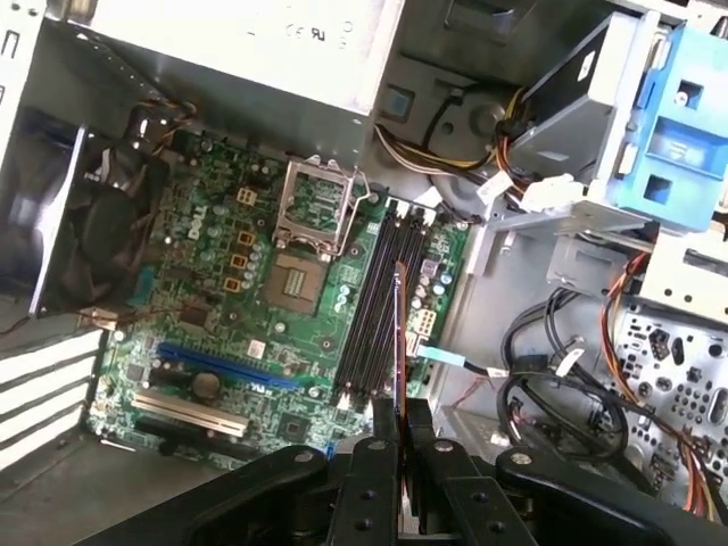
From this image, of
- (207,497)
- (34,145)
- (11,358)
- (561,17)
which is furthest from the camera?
(11,358)

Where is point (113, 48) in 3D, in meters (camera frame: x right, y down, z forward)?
(-0.120, -0.109, 0.211)

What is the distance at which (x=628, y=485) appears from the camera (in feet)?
0.97

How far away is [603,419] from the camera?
360 mm

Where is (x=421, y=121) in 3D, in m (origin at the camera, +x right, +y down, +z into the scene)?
(0.045, -0.123, 0.353)

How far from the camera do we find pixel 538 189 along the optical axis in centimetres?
24.4

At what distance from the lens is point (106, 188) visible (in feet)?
0.77

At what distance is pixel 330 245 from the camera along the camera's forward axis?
34.3 centimetres

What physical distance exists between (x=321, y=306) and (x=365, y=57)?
19.5 cm

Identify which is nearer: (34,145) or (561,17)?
(34,145)

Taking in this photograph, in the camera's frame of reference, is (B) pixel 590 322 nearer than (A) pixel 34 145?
No

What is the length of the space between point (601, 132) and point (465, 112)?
13.8 centimetres

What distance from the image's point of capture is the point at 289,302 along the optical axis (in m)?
0.35

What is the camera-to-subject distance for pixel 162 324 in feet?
1.14

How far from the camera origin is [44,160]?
20.4cm

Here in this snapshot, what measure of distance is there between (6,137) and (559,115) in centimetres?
25.6

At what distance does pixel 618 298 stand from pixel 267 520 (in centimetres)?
29.3

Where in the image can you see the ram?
(400, 330)
